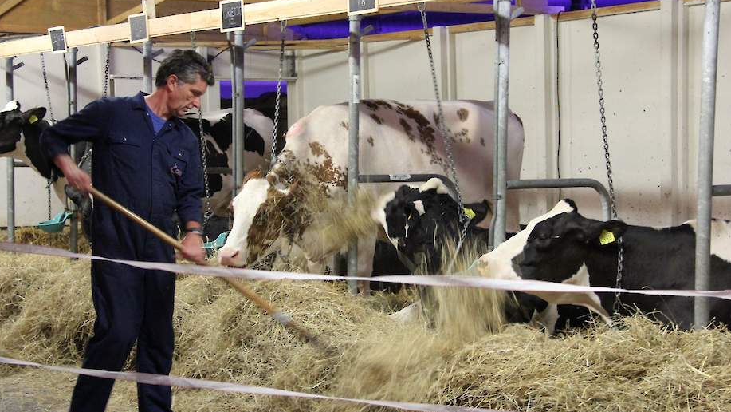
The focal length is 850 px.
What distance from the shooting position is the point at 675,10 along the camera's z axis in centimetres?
714

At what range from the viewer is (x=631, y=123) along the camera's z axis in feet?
24.7

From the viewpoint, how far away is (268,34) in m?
9.11

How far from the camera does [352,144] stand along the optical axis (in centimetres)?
547

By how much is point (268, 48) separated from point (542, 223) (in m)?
7.16

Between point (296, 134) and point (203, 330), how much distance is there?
2.21 metres

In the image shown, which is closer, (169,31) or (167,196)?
(167,196)

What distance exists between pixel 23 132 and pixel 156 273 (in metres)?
5.86

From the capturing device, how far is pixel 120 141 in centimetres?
356

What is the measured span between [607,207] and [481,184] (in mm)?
2871

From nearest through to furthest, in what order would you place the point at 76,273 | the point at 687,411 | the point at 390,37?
the point at 687,411, the point at 76,273, the point at 390,37

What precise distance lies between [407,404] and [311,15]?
3262 millimetres

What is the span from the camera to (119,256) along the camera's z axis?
3.56m

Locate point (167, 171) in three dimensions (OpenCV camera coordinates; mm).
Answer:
(-857, -150, 3654)

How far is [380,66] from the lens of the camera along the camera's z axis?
9.73 meters

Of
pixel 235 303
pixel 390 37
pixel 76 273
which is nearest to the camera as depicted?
pixel 235 303

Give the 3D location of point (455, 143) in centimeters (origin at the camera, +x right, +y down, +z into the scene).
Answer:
(82, -57, 770)

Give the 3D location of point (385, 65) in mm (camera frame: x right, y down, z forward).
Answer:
(228, -1599, 9678)

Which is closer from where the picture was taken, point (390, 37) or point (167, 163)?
point (167, 163)

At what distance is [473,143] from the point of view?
7.83 m

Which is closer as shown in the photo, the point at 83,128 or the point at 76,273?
the point at 83,128

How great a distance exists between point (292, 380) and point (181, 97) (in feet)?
4.58

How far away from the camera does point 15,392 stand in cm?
493
